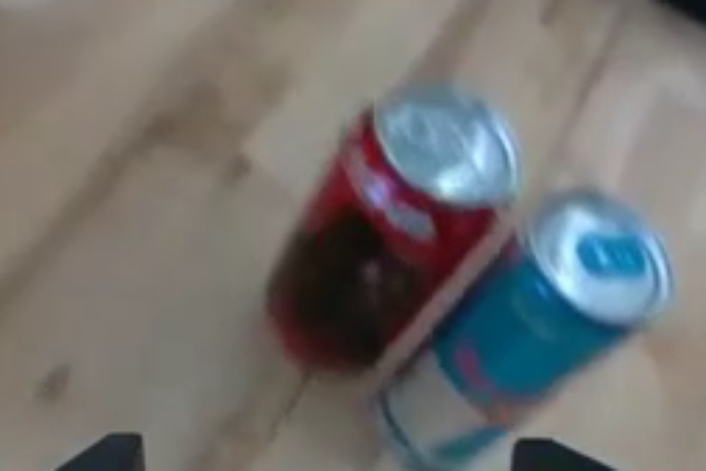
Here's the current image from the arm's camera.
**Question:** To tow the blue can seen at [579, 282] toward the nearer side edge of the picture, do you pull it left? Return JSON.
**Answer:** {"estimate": "no"}

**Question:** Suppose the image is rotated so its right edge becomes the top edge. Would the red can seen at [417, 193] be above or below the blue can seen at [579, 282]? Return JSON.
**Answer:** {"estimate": "below"}

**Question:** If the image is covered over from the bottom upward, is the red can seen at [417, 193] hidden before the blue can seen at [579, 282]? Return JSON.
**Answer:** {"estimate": "no"}

